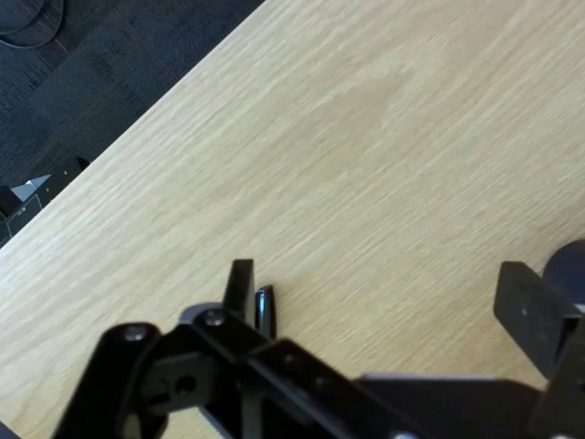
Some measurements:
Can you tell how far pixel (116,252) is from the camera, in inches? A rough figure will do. 13 inches from the camera.
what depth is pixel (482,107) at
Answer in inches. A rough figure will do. Depth: 12 inches.
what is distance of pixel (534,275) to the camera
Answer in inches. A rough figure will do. Close to 6 inches.
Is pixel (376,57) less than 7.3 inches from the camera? No.
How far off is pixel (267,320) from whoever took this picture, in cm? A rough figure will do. Approximately 33 centimeters.
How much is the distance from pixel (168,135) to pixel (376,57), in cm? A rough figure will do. My estimate is 15 centimeters.
